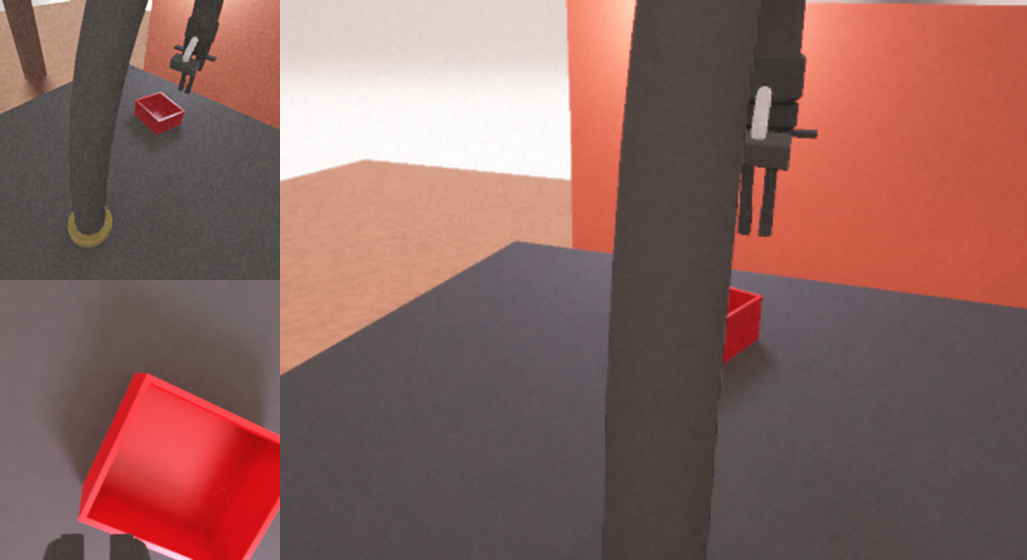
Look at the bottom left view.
Q: Tell me if the bin at [187, 475] is beyond 10 centimetres from the camera. (Y/N)
A: Y
Q: Camera distance of the surface at [80, 531]?
A: I'd say 25.0 centimetres.
Q: Could you work out the distance between the bin at [187, 475] and the surface at [225, 348]?
A: It comes to 11.2 centimetres.
